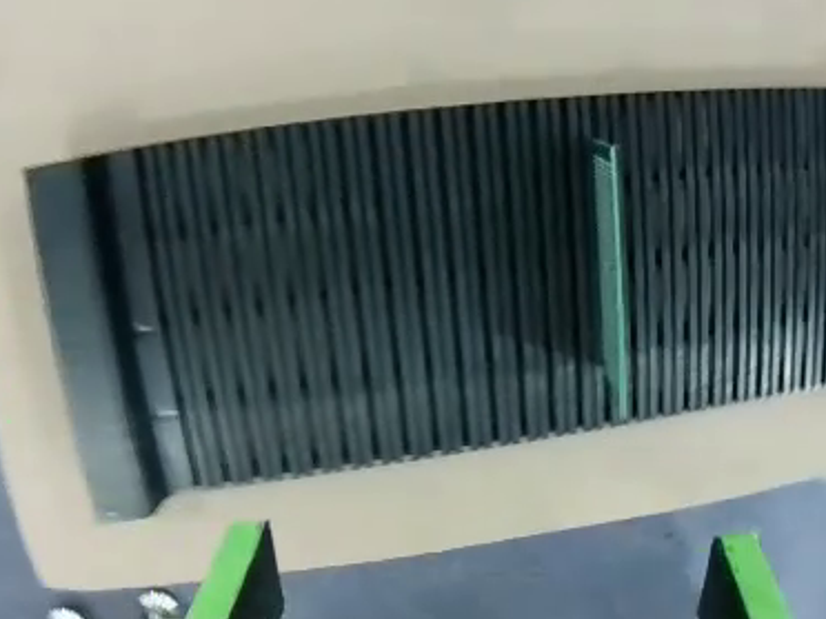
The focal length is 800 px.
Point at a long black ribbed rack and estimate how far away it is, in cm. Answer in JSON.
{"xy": [436, 307], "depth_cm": 39.4}
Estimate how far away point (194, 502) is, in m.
0.415
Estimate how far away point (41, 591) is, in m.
1.312
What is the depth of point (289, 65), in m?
0.370
